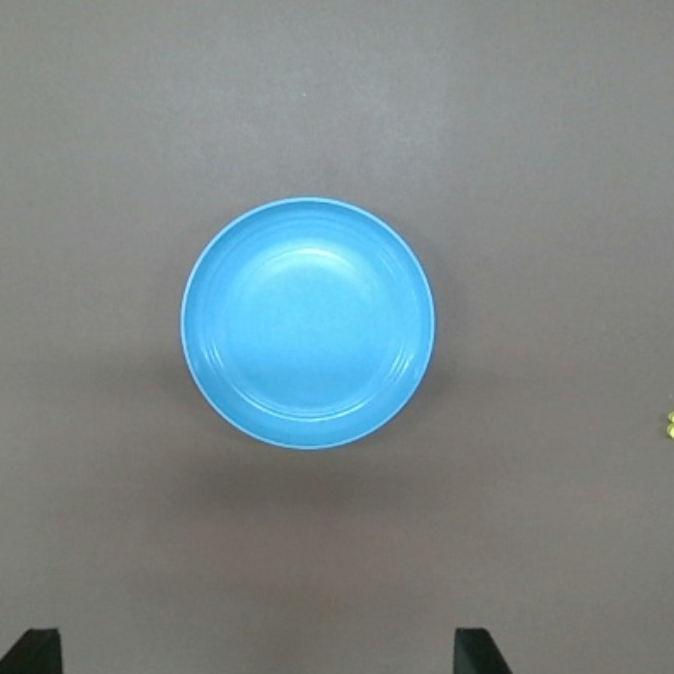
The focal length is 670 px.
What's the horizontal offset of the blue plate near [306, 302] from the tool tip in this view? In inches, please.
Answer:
right: 0.5
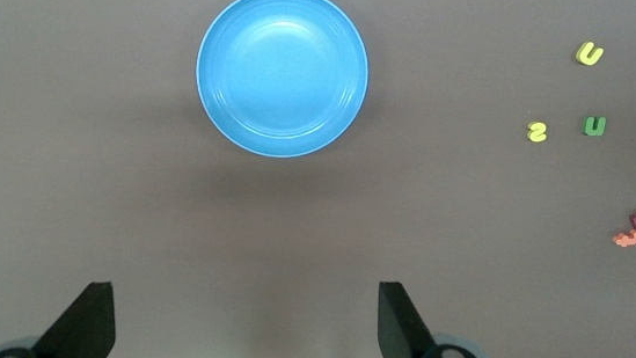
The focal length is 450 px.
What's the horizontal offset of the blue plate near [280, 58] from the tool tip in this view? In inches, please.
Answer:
right: 0.6
